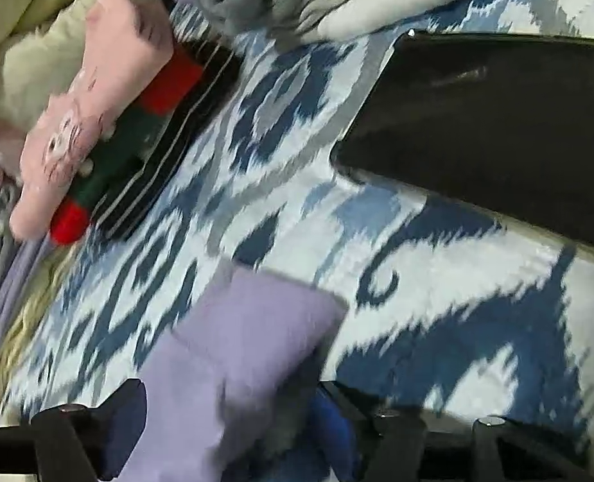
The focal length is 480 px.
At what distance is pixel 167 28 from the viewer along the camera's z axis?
0.336 meters

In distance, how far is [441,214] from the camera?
0.151 m

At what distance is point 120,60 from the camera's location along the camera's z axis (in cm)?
29.6

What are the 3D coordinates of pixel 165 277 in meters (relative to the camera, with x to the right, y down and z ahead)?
(-0.077, 0.021, 0.274)

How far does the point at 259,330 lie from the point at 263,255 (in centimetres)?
5.6

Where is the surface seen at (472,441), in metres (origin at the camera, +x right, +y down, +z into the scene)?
(0.035, 0.037, 0.082)

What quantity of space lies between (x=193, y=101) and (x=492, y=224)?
0.284 metres

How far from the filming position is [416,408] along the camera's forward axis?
0.402 feet

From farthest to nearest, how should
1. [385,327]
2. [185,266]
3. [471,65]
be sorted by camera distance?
1. [185,266]
2. [471,65]
3. [385,327]

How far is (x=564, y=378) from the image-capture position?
9.9cm

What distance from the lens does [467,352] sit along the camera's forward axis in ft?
0.397

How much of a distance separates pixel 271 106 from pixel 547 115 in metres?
0.179

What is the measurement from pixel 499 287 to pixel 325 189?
0.314 ft

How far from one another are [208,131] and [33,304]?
11.51 inches

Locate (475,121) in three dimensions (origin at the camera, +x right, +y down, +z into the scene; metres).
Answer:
(0.062, -0.041, 0.153)

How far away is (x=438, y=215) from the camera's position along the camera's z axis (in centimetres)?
15.2

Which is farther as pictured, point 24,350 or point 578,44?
point 24,350

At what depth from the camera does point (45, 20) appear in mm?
713

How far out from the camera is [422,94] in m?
0.179

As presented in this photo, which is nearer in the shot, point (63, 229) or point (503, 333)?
point (503, 333)

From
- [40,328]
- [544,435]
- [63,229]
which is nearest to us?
[544,435]

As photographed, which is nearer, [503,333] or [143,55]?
[503,333]

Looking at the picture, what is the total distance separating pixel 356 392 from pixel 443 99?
11.0 centimetres
